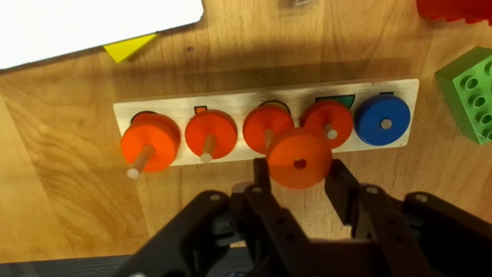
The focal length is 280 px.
how wide is the blue disc, more than 6 centimetres?
A) No
B) Yes
A
Which one is closer to the lens, the orange token or the blue disc, in this image?
A) the blue disc
B) the orange token
B
Quick one: depth of the wooden holder?
A) 10.3 centimetres
B) 19.4 centimetres
B
